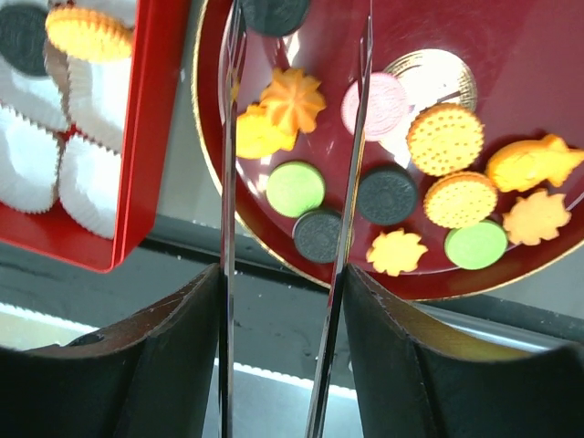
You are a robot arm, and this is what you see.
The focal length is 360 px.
Q1. Set the gripper width for the round orange cookie at (x=444, y=136): how wide is it? Spell it out.
A1. five centimetres

Q2. Edge to edge, how wide is the black cookie at (x=388, y=191)? Spell it out.
A2. four centimetres

Q3. From the round orange cookie at (x=444, y=136), how far is the dark red plate at (x=520, y=47)? Spell it out.
A3. seven centimetres

